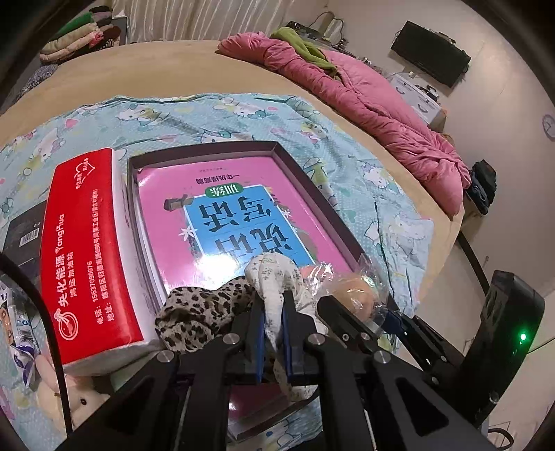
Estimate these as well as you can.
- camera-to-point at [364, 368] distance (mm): 64
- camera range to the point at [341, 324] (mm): 136
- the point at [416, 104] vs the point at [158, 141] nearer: point at [158, 141]
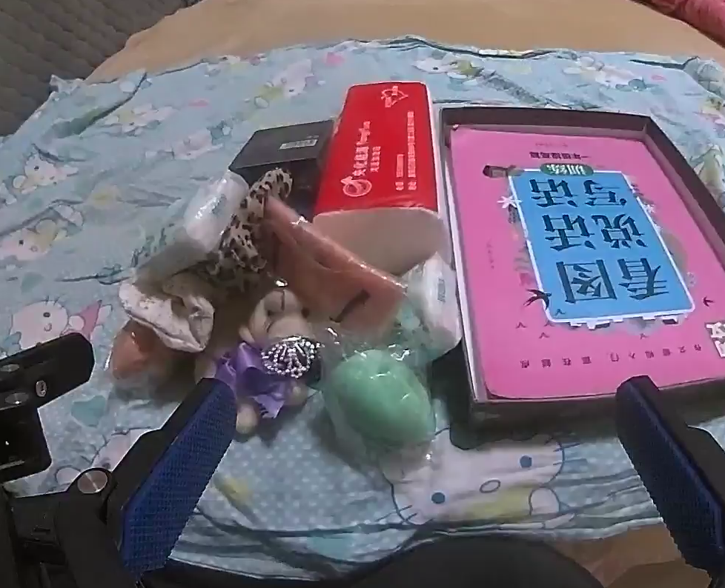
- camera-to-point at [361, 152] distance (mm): 286
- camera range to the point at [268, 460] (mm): 247
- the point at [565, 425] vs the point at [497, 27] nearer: point at [565, 425]
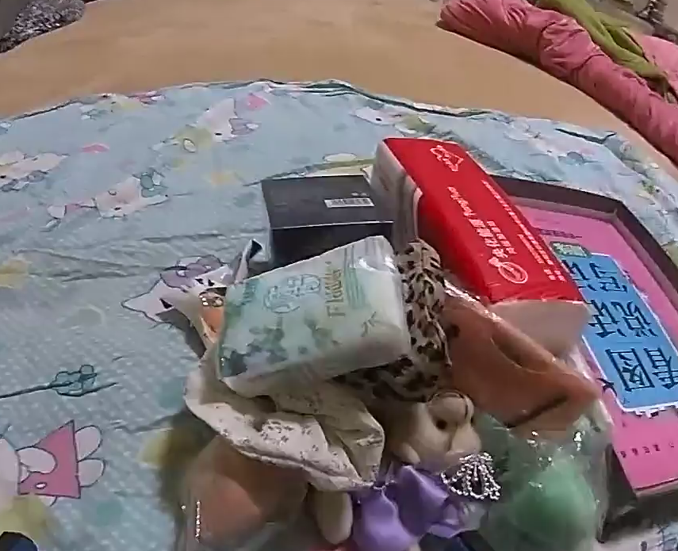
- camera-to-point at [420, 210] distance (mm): 291
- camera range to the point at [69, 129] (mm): 522
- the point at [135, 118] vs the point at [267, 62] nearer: point at [135, 118]
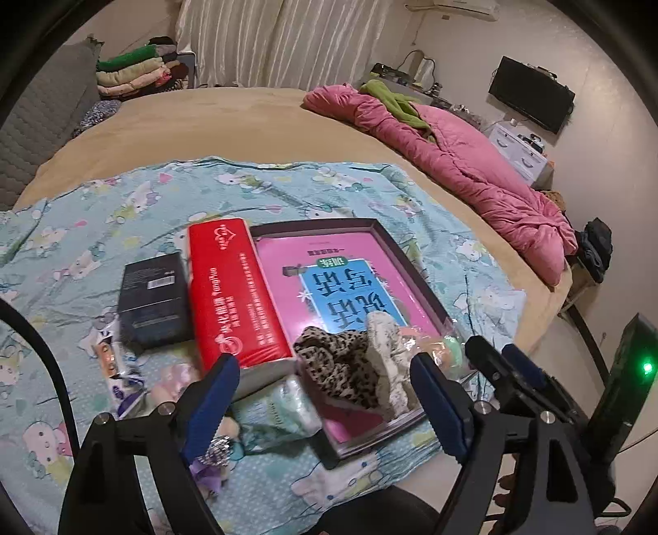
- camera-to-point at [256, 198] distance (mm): 449
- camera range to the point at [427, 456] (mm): 245
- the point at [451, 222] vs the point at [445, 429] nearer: point at [445, 429]
